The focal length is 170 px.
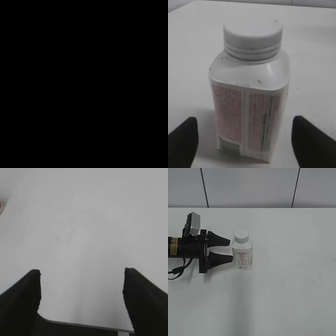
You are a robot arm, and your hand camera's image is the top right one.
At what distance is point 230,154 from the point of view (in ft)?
0.67

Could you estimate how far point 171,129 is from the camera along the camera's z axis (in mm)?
220

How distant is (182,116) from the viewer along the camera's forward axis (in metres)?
0.24

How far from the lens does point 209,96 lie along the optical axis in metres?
0.27

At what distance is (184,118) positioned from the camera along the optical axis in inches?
9.22

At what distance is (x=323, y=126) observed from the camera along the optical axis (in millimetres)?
232

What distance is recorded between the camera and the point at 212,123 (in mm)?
232

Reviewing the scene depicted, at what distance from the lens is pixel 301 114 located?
0.24 m
